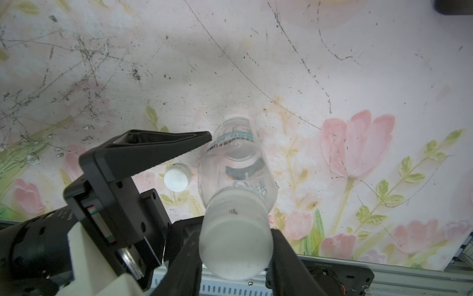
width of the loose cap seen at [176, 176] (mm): 39
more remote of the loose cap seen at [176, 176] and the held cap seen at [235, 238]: loose cap
